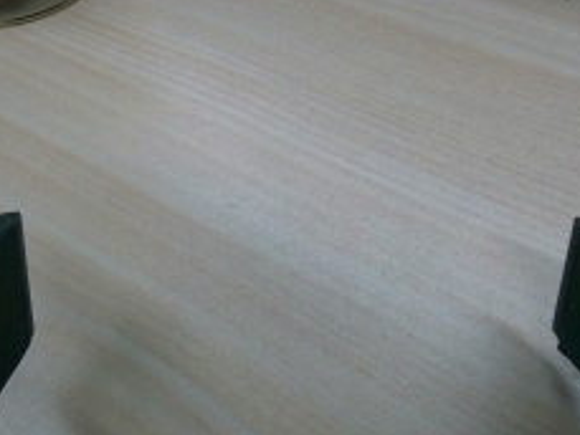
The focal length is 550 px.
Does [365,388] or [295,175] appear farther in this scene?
[295,175]

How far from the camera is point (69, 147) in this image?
0.436 feet

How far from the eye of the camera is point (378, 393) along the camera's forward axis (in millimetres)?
102

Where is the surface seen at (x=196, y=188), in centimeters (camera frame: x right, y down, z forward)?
(-2.2, -0.7, 12.6)

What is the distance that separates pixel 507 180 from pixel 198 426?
8.3cm

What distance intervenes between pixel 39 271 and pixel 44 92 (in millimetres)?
55

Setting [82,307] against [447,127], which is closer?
[82,307]

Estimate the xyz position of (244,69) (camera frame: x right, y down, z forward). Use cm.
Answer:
(-1.2, -4.0, 14.6)

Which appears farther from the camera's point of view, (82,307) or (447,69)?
(447,69)

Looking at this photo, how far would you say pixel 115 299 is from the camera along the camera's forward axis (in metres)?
0.11

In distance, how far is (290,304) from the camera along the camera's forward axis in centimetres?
11.1

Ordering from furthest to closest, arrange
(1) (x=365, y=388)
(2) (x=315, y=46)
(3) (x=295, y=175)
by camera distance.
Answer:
(2) (x=315, y=46), (3) (x=295, y=175), (1) (x=365, y=388)

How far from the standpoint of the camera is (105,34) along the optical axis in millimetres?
155

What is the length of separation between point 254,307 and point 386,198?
0.04 metres

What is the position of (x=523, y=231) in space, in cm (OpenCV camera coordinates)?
(4.8, 0.3, 11.9)

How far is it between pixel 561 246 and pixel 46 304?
10.7 cm

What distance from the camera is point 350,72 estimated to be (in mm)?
144

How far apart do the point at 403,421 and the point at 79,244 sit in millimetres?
75

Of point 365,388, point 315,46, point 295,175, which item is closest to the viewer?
point 365,388

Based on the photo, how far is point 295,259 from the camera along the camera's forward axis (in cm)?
11.6

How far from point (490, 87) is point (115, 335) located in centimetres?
10.7

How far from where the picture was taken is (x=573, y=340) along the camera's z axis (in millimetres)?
88

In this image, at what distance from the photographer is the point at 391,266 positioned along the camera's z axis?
115mm
